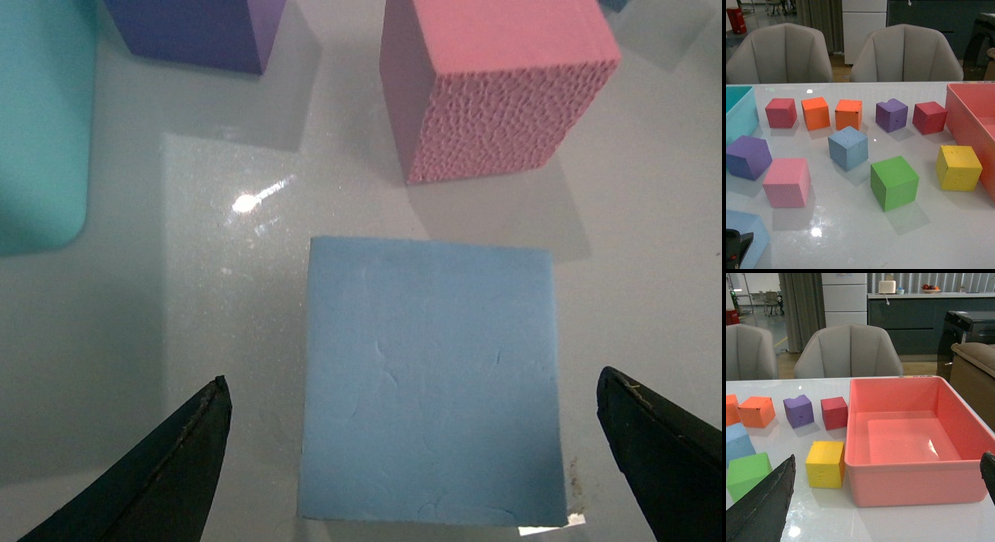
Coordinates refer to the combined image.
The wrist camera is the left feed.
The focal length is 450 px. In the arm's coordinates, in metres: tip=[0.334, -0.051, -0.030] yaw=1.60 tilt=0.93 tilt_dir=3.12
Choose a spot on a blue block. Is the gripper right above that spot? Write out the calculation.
Blue block: pixel (431, 340)
Going straight down, the gripper lands at: (399, 372)
Gap right in the image ≈ 0.006 m
Gap up in the image ≈ 0.005 m
Image right, in the arm's axes = (cos(yaw), sin(yaw)) = (cos(1.60), sin(1.60)) = (-0.029, 1.000)
Image up, in the arm's axes = (-sin(yaw), cos(yaw)) = (-1.000, -0.029)
Move = gap right * image right + gap up * image up = 0.006 * (-0.029, 1.000) + 0.005 * (-1.000, -0.029) = (-0.005, 0.006) m
New position = tip + move = (0.334, -0.051) + (-0.005, 0.006) = (0.329, -0.045) m
Distance to move = sqrt((-0.005)^2 + 0.006^2) = 0.008 m
Lined up (within 0.02 m)? 0.008 < 0.02, so yes
